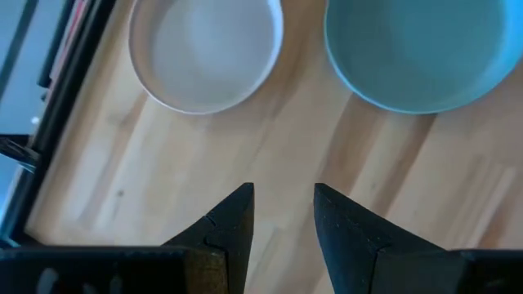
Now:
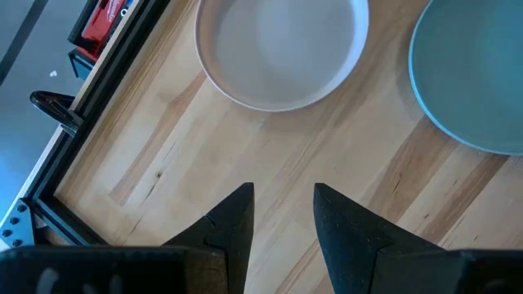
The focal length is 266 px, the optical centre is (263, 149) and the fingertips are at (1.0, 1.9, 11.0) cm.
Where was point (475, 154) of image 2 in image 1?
[406, 119]
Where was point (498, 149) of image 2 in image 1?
[425, 110]
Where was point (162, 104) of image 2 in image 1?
[111, 127]
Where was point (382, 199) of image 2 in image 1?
[331, 178]
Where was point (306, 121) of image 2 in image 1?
[247, 116]
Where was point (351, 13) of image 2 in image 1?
[269, 12]
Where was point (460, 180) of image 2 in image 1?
[398, 145]
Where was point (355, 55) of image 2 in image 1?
[277, 46]
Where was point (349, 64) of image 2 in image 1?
[274, 55]
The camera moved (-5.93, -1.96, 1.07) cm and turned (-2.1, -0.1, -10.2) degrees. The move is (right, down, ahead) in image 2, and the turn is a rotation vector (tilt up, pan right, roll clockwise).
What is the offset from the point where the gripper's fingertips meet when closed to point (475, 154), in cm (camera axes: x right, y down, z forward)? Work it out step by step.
Same point in image 1: (406, 119)
Lens distortion: small
With the camera's turn undone = (406, 119) rotated by (2.1, 0.1, 10.2) degrees = (411, 135)
Disparity in x = 411 - 475 = -64 px
Pixels from centre = 411 - 263 = 148 px
Depth = (focal length * move right - pixels from centre * move ahead) / disparity = (266 * (-5.93) - 148 * 1.07) / (-64) = (-1577.38 - 158.36) / (-64) = -1735.74 / (-64) = 27.1 cm
Right of the camera ≈ 21.9 cm
Down from the camera ≈ 0.6 cm
Offset = (right, down, depth) - fingertips = (21.9, 0.6, 27.1) - (1.0, 1.9, 11.0) = (20.9, -1.3, 16.1) cm
Would closing now pinch that exact spot? no
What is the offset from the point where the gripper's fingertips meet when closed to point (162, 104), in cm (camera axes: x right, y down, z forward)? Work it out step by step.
Same point in image 1: (111, 127)
Lens distortion: small
With the camera's turn undone = (111, 127) rotated by (2.1, 0.1, 10.2) degrees = (118, 91)
Disparity in x = 118 - 162 = -44 px
Pixels from centre = 118 - 263 = -145 px
Depth = (focal length * move right - pixels from centre * move ahead) / disparity = (266 * (-5.93) - (-145) * 1.07) / (-44) = (-1577.38 - (-155.15)) / (-44) = -1422.23 / (-44) = 32.3 cm
Right of the camera = (x - centre x) * depth / focal length = (162 - 263) * 32.3 / 266 = -12.3 cm
Down from the camera = (y - centre y) * depth / focal length = (104 - 149) * 32.3 / 266 = -5.5 cm
Offset = (right, down, depth) - fingertips = (-12.3, -5.5, 32.3) - (1.0, 1.9, 11.0) = (-13.3, -7.4, 21.3) cm
Would closing now pinch that exact spot? no
